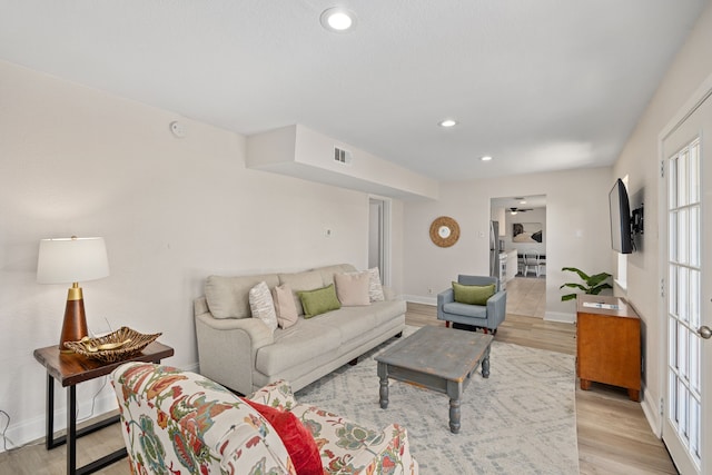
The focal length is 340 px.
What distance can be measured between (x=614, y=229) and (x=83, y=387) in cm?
468

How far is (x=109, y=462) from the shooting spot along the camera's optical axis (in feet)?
6.42

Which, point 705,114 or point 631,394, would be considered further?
point 631,394

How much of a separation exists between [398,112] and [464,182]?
368cm

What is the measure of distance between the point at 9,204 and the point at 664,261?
13.7 ft

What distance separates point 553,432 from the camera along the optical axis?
7.51 ft

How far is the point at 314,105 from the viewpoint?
2701 millimetres

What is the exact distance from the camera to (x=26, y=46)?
1896 millimetres

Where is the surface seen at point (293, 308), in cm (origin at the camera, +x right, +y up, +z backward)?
(-62, -70, -331)

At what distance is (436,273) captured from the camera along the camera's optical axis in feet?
21.2

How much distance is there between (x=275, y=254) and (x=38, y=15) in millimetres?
2669

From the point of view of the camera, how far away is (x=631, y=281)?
3279mm

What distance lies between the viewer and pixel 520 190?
5570 millimetres

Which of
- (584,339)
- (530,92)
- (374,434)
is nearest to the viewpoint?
(374,434)

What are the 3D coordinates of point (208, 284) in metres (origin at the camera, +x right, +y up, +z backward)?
(-1.30, -0.41, -2.96)

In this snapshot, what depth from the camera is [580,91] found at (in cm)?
243

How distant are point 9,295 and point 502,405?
138 inches

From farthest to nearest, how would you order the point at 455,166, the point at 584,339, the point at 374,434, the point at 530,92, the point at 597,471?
the point at 455,166, the point at 584,339, the point at 530,92, the point at 597,471, the point at 374,434

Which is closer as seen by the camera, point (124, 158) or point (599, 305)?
point (124, 158)

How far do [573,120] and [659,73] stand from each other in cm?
83

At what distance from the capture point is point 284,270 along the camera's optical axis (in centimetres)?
402

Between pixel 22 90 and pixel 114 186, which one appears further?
pixel 114 186

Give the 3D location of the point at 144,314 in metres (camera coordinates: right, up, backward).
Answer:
(-1.73, -0.63, -2.74)
